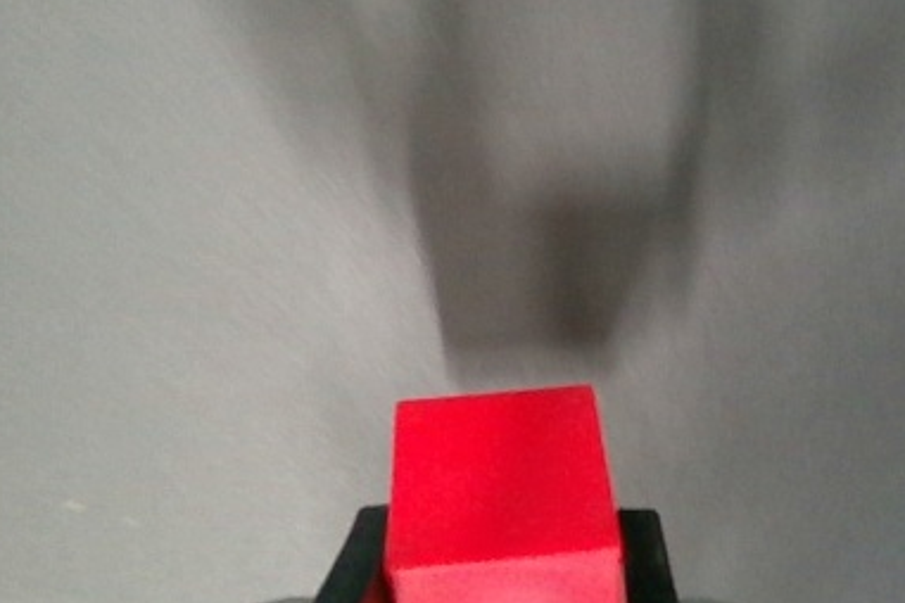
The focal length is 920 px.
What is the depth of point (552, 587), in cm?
13.5
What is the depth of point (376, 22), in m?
0.157
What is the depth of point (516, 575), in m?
0.134
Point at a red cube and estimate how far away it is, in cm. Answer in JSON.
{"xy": [504, 549], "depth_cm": 13.3}
